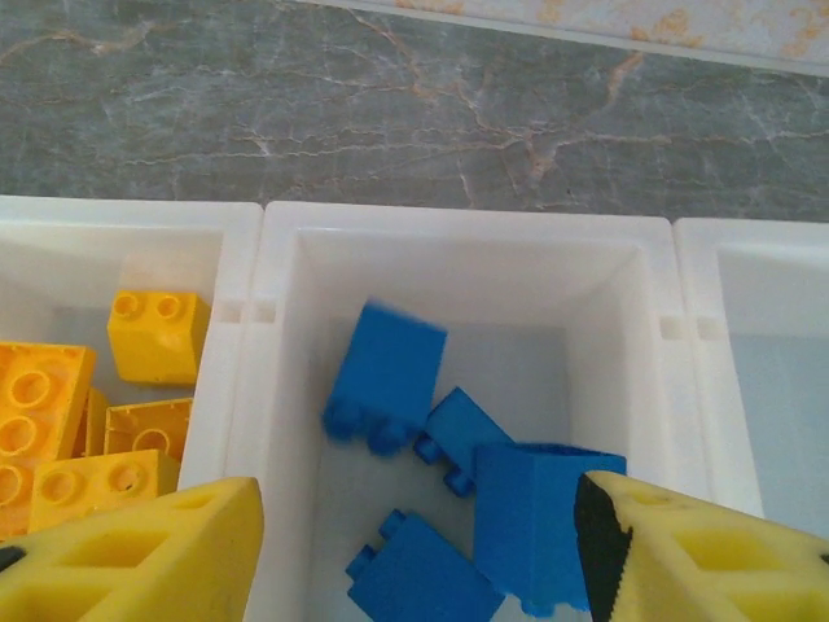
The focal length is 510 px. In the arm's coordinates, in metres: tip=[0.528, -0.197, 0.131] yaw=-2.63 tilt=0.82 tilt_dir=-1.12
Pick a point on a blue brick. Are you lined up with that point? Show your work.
Blue brick: pixel (384, 385)
Spot straight below the gripper: (399, 505)
Error right in the picture ≈ -0.005 m
Error up in the picture ≈ 0.037 m
Picture right, in the arm's axes = (cos(yaw), sin(yaw)) = (cos(-2.63), sin(-2.63)) = (-0.872, -0.490)
Picture up, in the arm's axes = (-sin(yaw), cos(yaw)) = (0.490, -0.872)
Move = error right × picture right + error up × picture up = -0.005 × (-0.872, -0.490) + 0.037 × (0.490, -0.872) = (0.022, -0.030) m
New position = tip + move = (0.528, -0.197) + (0.022, -0.030) = (0.550, -0.227) m
Distance to move = √(0.022² + (-0.030)²) = 0.037 m
Lined up (within 0.02 m)? 0.037 ≥ 0.02, so no
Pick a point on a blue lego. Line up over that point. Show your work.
Blue lego: pixel (416, 579)
Spot straight below the gripper: (399, 505)
Error right in the picture ≈ 0.005 m
Error up in the picture ≈ -0.022 m
Picture right, in the arm's axes = (cos(yaw), sin(yaw)) = (cos(-2.63), sin(-2.63)) = (-0.872, -0.490)
Picture up, in the arm's axes = (-sin(yaw), cos(yaw)) = (0.490, -0.872)
Move = error right × picture right + error up × picture up = 0.005 × (-0.872, -0.490) + (-0.022) × (0.490, -0.872) = (-0.015, 0.017) m
New position = tip + move = (0.528, -0.197) + (-0.015, 0.017) = (0.513, -0.180) m
Distance to move = √((-0.015)² + 0.017²) = 0.023 m
Lined up already (within 0.02 m)? 0.023 ≥ 0.02, so no
